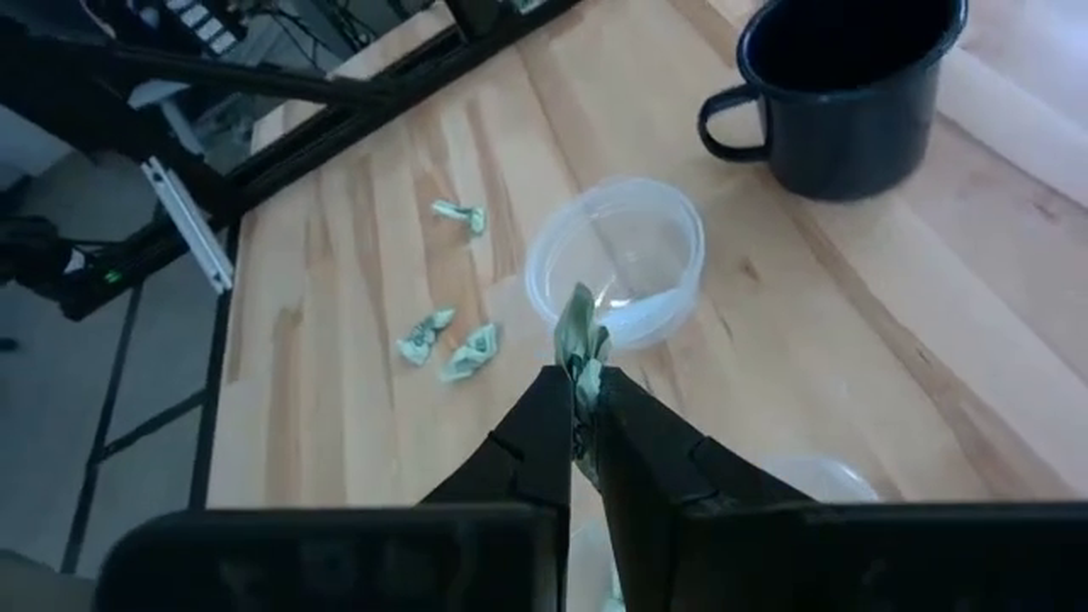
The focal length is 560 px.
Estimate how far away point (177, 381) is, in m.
2.065
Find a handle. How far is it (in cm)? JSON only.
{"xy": [742, 94], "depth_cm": 31.0}
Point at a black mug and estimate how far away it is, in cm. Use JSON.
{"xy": [837, 56], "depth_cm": 32.3}
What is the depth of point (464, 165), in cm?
51.1
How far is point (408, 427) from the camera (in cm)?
39.0
